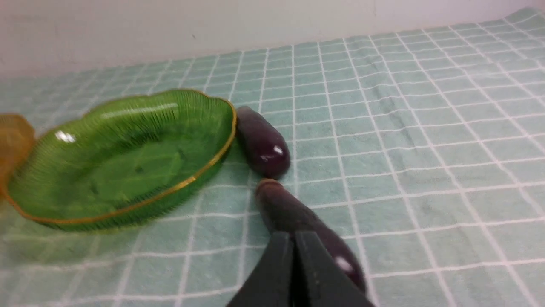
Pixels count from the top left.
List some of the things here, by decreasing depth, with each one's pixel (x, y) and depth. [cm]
1. orange object: [17, 140], 48.9 cm
2. green plate: [131, 160], 46.4 cm
3. purple eggplant: [266, 152], 37.6 cm
4. purple eggplant: [279, 209], 30.1 cm

